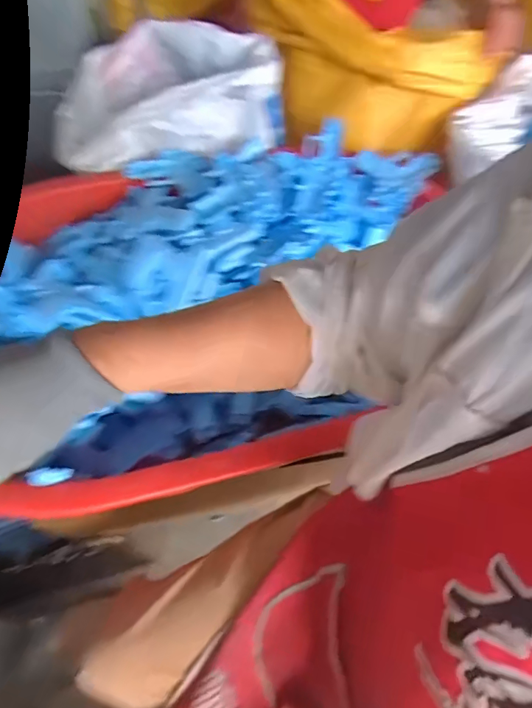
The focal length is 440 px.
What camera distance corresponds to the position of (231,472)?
1.720 feet

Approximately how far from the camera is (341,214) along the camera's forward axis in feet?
2.544

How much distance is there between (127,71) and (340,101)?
1.338 feet

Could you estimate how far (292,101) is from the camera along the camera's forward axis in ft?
3.048

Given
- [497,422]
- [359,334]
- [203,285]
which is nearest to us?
[497,422]

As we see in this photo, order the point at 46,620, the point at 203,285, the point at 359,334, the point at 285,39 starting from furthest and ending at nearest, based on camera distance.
the point at 46,620, the point at 285,39, the point at 203,285, the point at 359,334

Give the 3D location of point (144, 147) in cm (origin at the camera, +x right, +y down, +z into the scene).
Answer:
(-21.9, -37.2, 79.2)

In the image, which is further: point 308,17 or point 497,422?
point 308,17

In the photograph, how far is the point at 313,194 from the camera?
0.764 metres

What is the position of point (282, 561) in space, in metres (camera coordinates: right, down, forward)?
(0.017, 0.215, 0.456)

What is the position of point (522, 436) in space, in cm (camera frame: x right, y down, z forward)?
(10.5, 3.4, 18.1)

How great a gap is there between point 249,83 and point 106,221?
32.6 centimetres

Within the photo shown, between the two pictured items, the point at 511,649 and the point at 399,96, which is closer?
the point at 511,649

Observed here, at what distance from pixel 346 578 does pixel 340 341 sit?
0.198 m

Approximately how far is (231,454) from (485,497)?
14.80 inches

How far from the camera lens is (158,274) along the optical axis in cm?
68.1

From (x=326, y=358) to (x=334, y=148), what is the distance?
2.017ft

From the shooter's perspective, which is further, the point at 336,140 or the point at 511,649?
the point at 336,140

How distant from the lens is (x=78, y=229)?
2.441ft

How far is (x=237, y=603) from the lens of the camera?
1.499 ft

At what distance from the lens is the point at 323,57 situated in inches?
30.04

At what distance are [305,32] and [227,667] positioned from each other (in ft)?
3.116

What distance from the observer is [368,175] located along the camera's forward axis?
2.732ft
